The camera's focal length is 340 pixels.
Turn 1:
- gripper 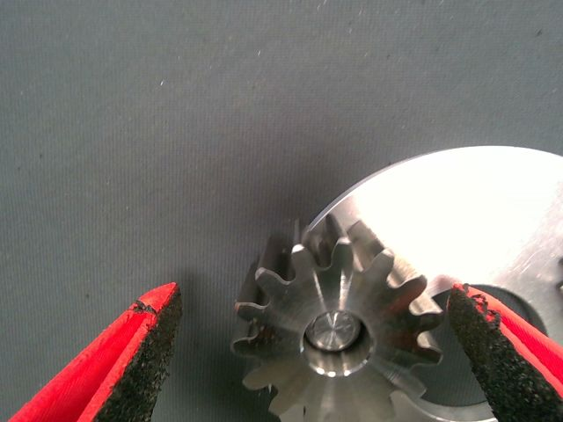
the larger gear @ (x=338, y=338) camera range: 8 cm
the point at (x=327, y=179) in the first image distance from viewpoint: 11 cm
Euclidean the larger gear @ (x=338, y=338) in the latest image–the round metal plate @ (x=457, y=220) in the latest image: 5 cm
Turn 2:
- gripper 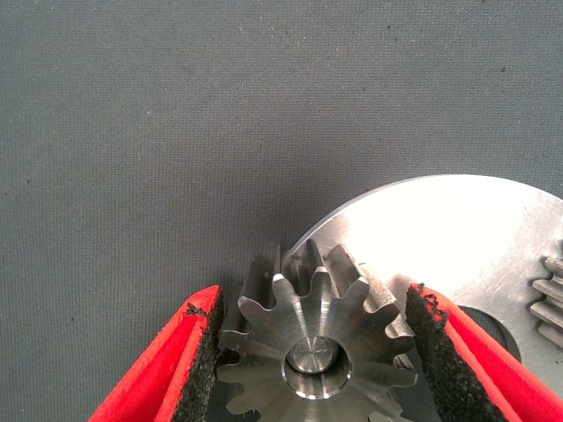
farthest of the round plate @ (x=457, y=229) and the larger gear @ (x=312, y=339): the round plate
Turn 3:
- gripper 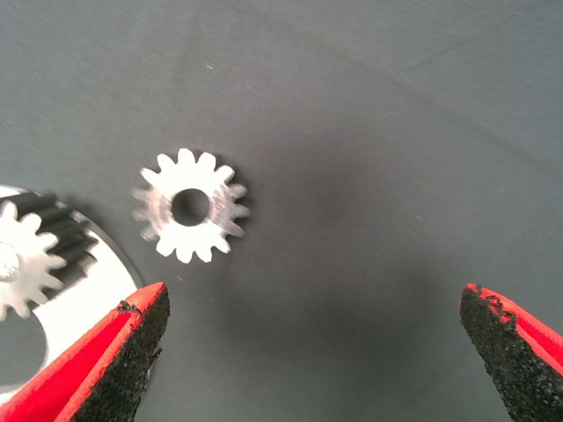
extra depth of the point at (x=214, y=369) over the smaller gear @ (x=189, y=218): 3 cm
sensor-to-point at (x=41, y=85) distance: 13 cm
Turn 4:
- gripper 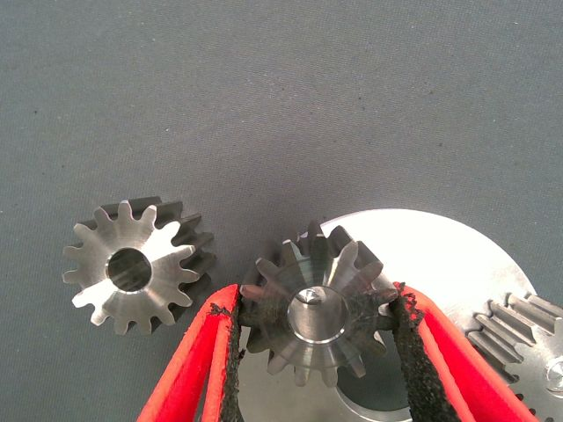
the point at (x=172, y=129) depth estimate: 14 cm
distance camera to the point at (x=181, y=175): 15 cm
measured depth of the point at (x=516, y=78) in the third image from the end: 11 cm
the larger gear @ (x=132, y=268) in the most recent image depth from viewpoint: 13 cm
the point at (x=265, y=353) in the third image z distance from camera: 17 cm
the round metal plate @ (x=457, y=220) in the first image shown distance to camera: 10 cm
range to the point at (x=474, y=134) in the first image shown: 11 cm
